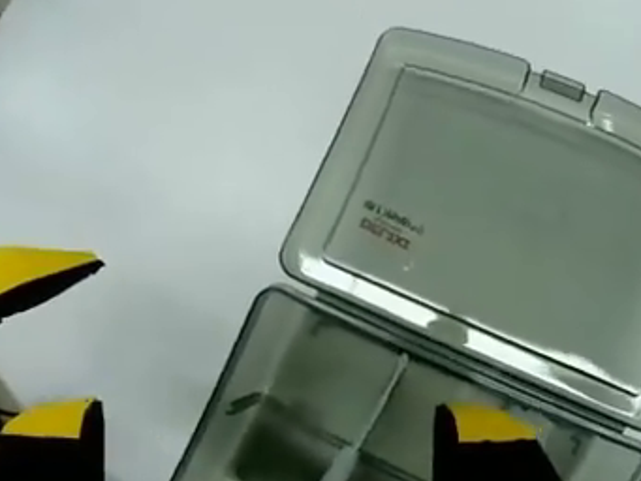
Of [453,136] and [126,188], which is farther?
[126,188]

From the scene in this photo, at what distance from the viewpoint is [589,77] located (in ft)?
0.504

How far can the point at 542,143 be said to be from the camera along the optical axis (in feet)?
0.449

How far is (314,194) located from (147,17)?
9.06 inches

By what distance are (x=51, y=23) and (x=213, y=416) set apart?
1.427 ft

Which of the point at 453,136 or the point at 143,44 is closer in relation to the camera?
the point at 453,136

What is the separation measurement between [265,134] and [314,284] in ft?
0.326

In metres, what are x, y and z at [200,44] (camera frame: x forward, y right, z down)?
(0.229, -0.076, -0.129)

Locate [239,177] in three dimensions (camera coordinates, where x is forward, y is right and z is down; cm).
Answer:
(20.1, -4.2, -3.3)

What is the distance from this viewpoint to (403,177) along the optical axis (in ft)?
0.489

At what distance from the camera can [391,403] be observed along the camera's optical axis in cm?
15.9

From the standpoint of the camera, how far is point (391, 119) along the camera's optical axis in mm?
155

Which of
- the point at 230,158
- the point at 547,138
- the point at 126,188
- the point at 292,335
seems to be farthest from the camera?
the point at 126,188

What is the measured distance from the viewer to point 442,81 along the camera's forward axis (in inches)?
5.96

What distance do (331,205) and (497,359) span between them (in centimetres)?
8.2

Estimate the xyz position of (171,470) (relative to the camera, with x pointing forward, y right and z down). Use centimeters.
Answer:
(18.4, -7.8, 13.0)

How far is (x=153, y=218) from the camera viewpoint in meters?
0.215

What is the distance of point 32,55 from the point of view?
314 mm

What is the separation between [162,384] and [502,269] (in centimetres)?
17.6

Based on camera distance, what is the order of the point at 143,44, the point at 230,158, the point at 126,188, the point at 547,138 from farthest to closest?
the point at 143,44, the point at 126,188, the point at 230,158, the point at 547,138

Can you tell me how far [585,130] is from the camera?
0.132 m

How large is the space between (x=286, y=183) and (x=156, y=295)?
9.5 cm
